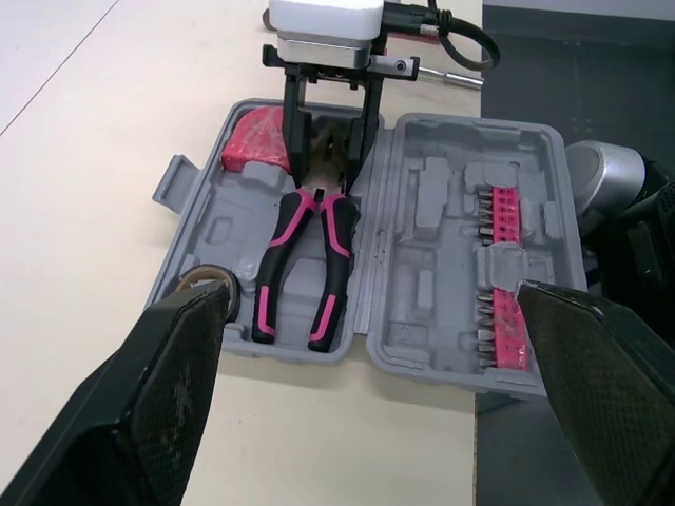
Input: Is it the surface at (427, 443) or the surface at (542, 193) that's closer to the camera?
A: the surface at (542, 193)
B: the surface at (427, 443)
Output: B
Input: Which is the closer of the two, the surface at (45, 80) or the red tape measure at (257, 140)?
A: the surface at (45, 80)
B: the red tape measure at (257, 140)
Output: B
Input: Need depth of the surface at (328, 50) from the camera.
A: 51 mm
B: 98 mm
C: 188 mm
D: 27 mm
Output: C
Input: the depth at the surface at (246, 217)?
A: 281 mm
B: 458 mm
Output: A
Input: The surface at (328, 50) is how far from the red tape measure at (257, 140)?
A: 126 mm
B: 233 mm
Output: A
